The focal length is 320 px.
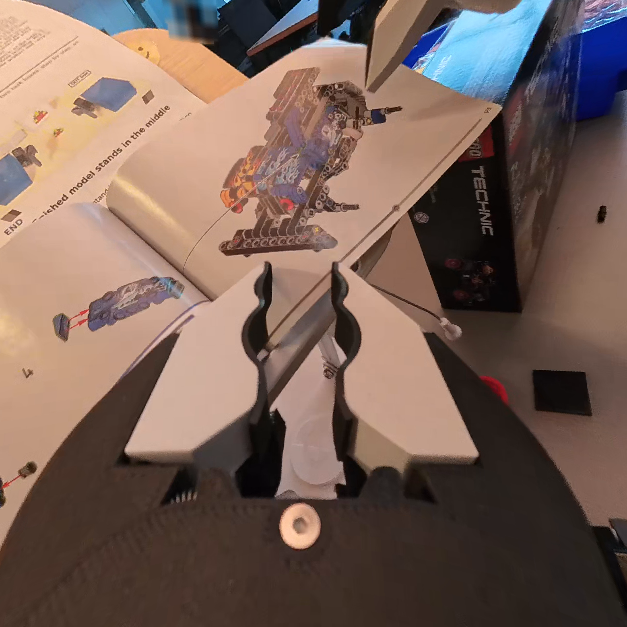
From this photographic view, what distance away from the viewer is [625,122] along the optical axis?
1.193 feet

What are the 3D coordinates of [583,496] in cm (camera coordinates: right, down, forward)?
(17.1, 11.5, 21.7)

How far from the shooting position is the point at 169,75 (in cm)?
20.7

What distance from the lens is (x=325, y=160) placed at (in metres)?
0.164

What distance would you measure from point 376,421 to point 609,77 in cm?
49.0

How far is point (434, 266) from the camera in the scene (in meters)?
0.293

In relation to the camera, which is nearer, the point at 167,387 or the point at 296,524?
the point at 296,524

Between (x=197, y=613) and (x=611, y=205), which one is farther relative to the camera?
(x=611, y=205)

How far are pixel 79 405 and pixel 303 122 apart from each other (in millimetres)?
174

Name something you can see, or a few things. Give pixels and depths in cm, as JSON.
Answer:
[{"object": "grey table", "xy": [606, 291], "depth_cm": 27.8}, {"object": "black square tile", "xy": [559, 392], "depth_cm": 25.2}, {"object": "open instruction booklet", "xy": [151, 332], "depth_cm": 14.0}, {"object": "large printed sheet", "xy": [1, 83], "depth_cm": 19.6}, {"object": "blue bin", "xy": [606, 53], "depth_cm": 32.8}, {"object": "black lego box", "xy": [501, 207], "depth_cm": 21.8}]

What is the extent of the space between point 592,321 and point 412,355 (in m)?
0.270

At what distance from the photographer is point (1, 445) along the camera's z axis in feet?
0.433

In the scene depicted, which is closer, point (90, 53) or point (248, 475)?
point (90, 53)

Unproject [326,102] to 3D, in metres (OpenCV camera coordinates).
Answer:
(0.007, -0.120, 0.179)

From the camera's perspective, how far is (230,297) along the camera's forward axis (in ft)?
0.354

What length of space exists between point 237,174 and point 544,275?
0.296m

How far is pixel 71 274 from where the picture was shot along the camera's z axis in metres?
0.143

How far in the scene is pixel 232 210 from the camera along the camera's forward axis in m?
0.158
